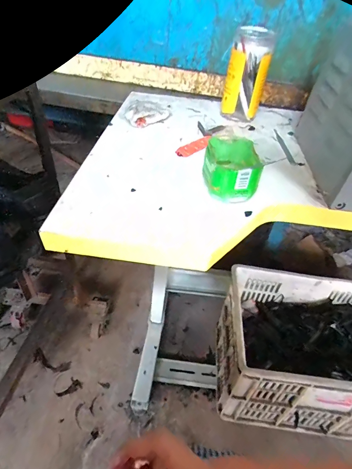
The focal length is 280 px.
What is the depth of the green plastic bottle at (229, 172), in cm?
43.8
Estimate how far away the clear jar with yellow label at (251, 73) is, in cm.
60.4
